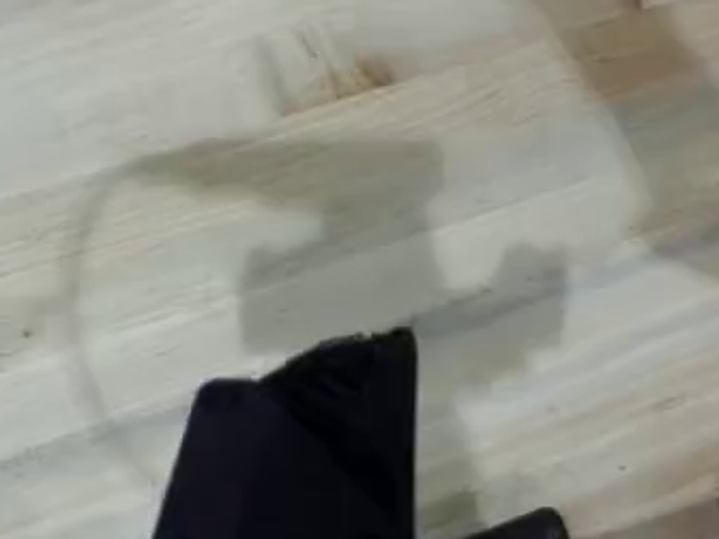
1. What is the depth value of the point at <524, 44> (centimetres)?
48.1 cm
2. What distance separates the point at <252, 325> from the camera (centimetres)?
47.8 cm
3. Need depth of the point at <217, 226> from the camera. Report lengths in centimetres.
47.2 cm
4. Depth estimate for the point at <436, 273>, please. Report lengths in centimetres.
48.6 cm
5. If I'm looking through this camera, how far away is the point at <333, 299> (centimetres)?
48.1 cm
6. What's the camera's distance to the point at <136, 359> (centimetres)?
47.3 cm
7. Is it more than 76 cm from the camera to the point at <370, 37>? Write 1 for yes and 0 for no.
0
